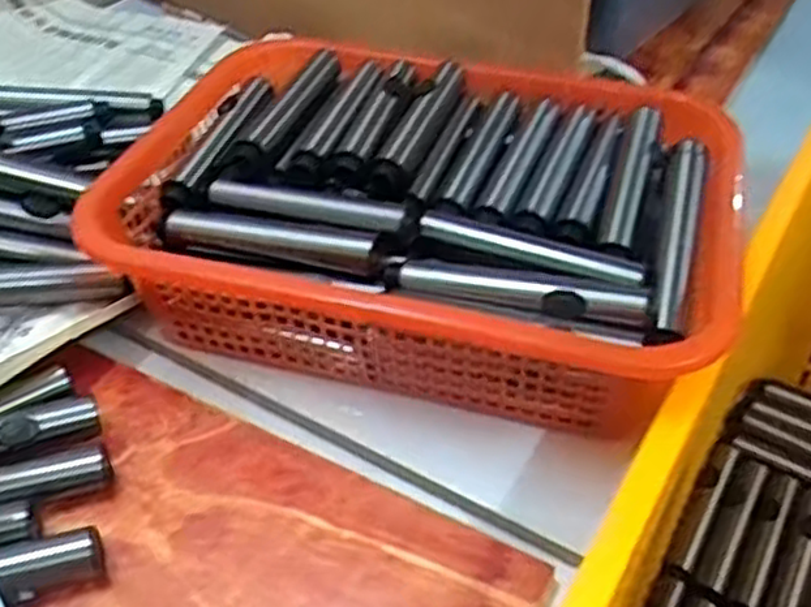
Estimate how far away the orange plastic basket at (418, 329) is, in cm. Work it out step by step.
Edges: (92, 182), (744, 313)
True size: about 45.9 cm
Size in the image = sqrt((744 - 92)^2 + (313 - 182)^2) = 665 px
Focal length: about 870 px
Depth = focal length * true size / size in the image = 870 * 45.9 / 665 = 60.0 cm
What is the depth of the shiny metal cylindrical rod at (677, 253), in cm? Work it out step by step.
Edges: (689, 139), (662, 343)
True size: about 12.6 cm
Size in the image = sqrt((689 - 662)^2 + (343 - 139)^2) = 206 px
Depth = focal length * true size / size in the image = 870 * 12.6 / 206 = 53.2 cm
